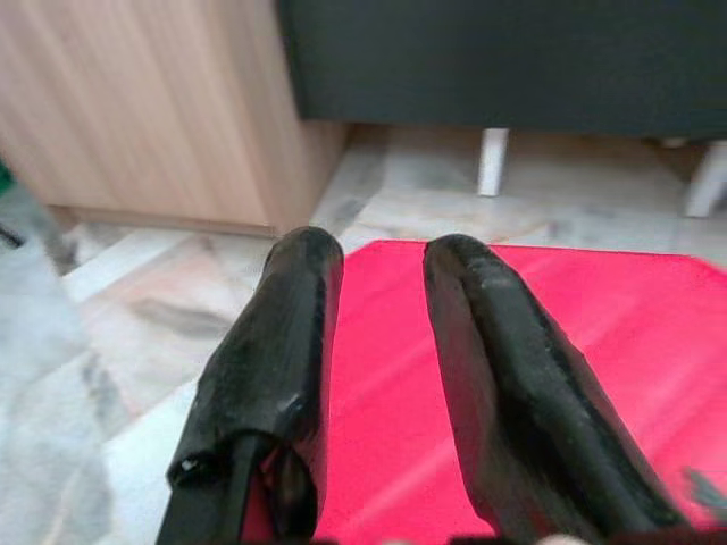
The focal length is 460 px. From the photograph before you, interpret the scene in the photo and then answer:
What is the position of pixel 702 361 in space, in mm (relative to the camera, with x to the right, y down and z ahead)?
(162, 46, 219)

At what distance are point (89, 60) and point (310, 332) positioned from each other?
2.680 feet

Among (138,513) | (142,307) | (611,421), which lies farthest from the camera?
(142,307)

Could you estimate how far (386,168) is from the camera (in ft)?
3.634

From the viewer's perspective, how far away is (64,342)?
0.833m

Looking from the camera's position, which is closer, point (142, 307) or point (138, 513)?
point (138, 513)

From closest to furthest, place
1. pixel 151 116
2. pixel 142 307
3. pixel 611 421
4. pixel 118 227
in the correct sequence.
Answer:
1. pixel 611 421
2. pixel 151 116
3. pixel 142 307
4. pixel 118 227

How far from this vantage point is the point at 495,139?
34.73 inches

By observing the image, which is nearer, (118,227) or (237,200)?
(237,200)

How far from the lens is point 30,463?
68.3 cm

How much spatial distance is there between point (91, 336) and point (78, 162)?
32.7 cm

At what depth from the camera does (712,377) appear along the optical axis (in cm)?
21.2

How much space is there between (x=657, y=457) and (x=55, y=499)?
75.6 centimetres

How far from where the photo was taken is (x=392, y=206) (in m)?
1.005

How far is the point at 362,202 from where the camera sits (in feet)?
3.363

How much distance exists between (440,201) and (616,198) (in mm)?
361

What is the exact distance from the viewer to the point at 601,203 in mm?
943

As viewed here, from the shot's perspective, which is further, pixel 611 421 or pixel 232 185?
pixel 232 185

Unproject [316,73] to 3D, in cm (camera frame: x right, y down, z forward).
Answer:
(-8.1, -33.5, 80.0)

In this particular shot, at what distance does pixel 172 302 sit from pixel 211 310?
87mm

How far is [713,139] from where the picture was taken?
2.348ft

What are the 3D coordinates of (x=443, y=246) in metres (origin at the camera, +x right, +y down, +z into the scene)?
(0.016, -0.004, 0.092)

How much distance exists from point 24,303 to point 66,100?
1.366 feet
